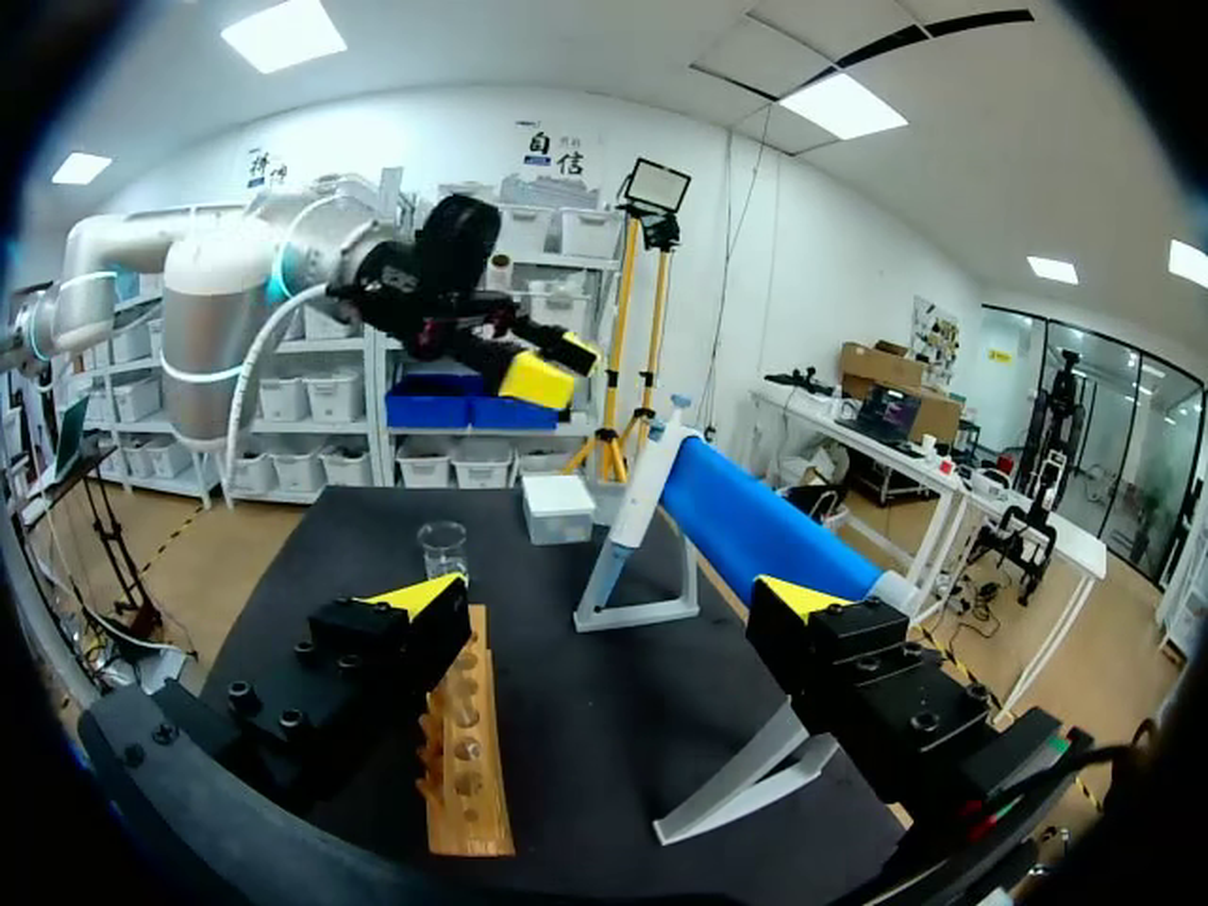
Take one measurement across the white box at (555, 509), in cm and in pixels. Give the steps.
Real size ≈ 11.3 cm
Edges: (523, 509), (595, 509)
Size in pixels = 595 - 523 = 72 px
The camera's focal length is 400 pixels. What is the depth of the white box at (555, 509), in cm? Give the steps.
Distance = focal length × real size / size in pixels = 400 × 11.3 / 72 = 62.8 cm
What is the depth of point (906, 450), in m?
1.468
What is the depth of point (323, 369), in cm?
190.4
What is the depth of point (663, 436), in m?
0.337
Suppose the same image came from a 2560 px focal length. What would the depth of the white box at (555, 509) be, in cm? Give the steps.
Distance = focal length × real size / size in pixels = 2560 × 11.3 / 72 = 401.8 cm
